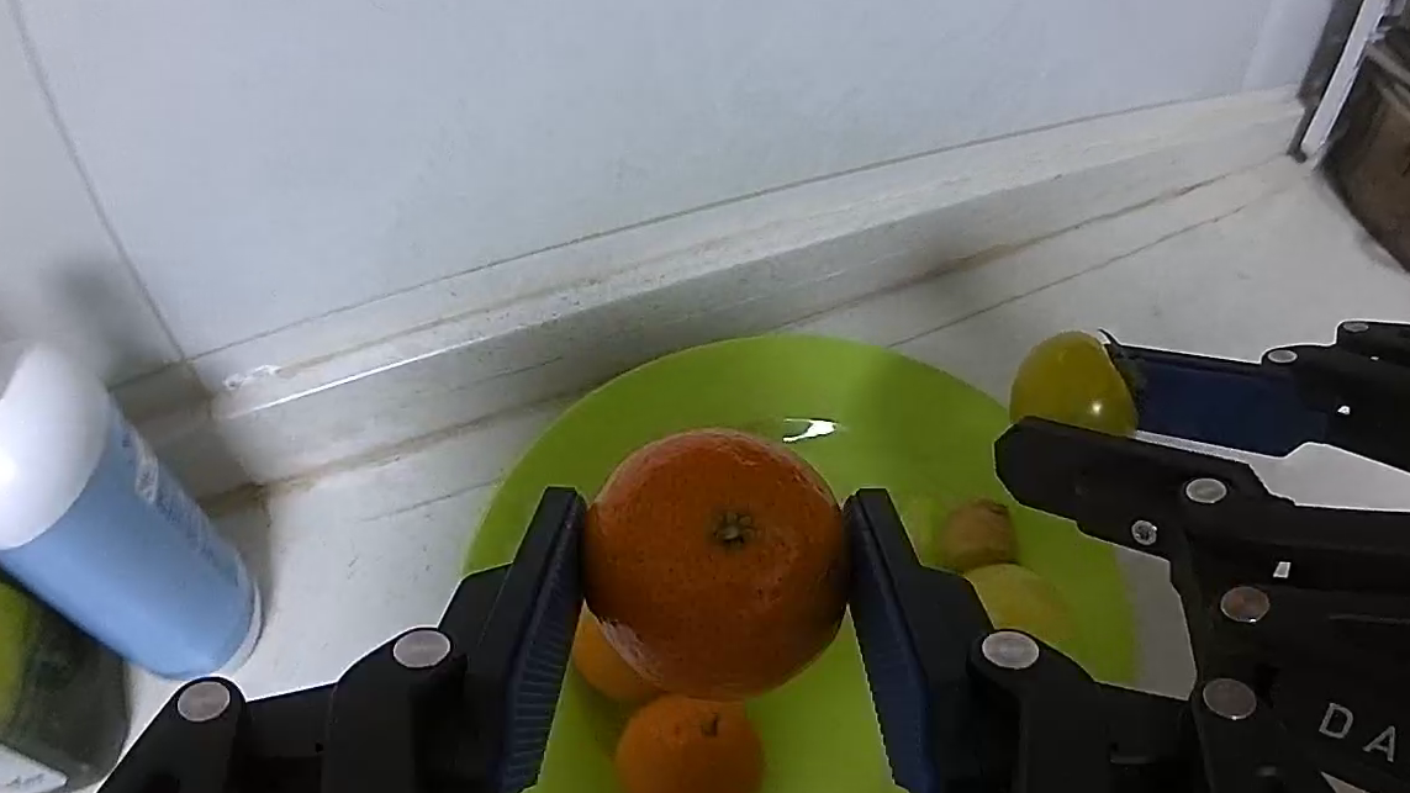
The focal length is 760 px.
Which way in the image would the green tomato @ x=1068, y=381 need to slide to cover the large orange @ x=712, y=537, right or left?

left

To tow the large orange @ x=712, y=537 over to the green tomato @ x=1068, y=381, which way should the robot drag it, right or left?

right

